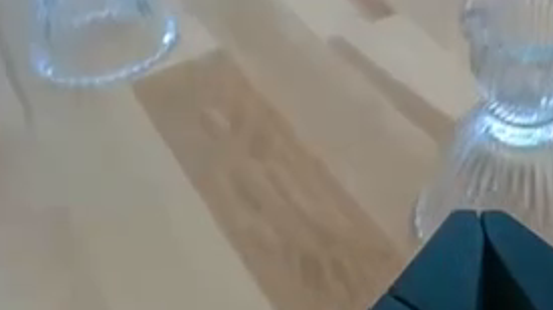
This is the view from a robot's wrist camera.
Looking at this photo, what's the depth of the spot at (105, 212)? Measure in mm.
270
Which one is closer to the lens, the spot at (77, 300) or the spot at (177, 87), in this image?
spot at (77, 300)
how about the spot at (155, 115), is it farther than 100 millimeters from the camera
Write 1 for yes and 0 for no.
1
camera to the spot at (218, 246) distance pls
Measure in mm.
248
